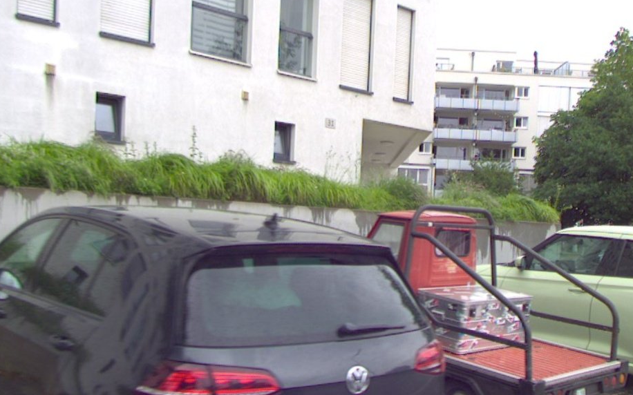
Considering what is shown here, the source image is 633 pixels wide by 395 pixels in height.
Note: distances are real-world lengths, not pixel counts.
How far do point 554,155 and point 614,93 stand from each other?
5790 mm

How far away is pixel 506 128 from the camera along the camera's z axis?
6630 cm

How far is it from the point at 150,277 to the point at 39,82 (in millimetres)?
10432

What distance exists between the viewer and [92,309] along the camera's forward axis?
2.93 meters

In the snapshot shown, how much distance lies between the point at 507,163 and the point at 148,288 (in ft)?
197

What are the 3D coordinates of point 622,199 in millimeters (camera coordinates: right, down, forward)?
(19054, 159, 42037)

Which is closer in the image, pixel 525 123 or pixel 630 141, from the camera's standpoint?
pixel 630 141

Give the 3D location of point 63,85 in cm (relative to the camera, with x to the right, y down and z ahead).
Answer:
(-441, -187, 1233)

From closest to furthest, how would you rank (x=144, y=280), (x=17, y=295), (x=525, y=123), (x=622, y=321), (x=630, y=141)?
1. (x=144, y=280)
2. (x=17, y=295)
3. (x=622, y=321)
4. (x=630, y=141)
5. (x=525, y=123)

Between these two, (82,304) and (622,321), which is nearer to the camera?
(82,304)

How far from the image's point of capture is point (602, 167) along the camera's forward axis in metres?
41.6

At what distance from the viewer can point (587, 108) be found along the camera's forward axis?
4858 centimetres

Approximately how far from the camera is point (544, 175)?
5141 centimetres

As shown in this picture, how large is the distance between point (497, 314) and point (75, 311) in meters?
3.21

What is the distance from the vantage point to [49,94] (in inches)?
480

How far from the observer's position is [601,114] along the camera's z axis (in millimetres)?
45765

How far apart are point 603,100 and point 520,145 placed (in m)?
16.3

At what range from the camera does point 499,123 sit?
207 ft

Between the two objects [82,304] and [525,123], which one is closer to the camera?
[82,304]

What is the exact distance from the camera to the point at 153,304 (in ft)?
8.76

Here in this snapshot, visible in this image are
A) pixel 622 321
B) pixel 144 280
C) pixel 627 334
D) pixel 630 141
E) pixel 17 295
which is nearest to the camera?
pixel 144 280

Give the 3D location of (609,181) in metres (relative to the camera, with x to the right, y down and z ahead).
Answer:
(17.96, -0.90, 41.61)

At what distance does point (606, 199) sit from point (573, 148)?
4.13m
